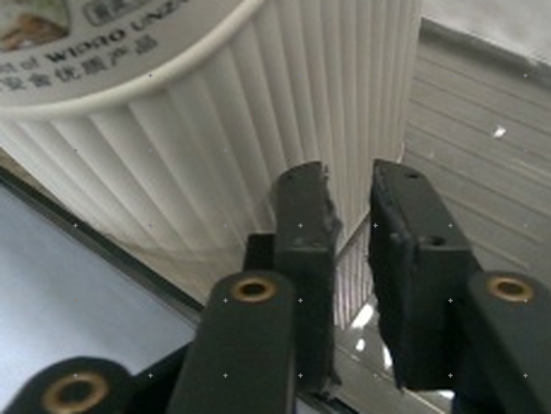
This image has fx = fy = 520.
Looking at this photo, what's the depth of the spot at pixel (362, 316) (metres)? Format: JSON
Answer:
{"answer_m": 0.164}
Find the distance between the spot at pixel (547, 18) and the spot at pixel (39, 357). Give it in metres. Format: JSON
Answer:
{"answer_m": 0.205}
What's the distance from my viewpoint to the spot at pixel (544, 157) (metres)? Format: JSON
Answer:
{"answer_m": 0.177}
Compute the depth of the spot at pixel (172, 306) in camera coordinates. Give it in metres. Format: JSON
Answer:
{"answer_m": 0.170}
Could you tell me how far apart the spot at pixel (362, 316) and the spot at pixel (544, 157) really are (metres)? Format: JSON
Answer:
{"answer_m": 0.085}
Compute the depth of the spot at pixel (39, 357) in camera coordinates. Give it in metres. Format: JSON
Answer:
{"answer_m": 0.172}
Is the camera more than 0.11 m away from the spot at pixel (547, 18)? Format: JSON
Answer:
{"answer": true}
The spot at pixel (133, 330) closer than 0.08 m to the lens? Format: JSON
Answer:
{"answer": false}
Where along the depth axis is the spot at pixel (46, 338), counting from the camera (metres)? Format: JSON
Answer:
{"answer_m": 0.174}
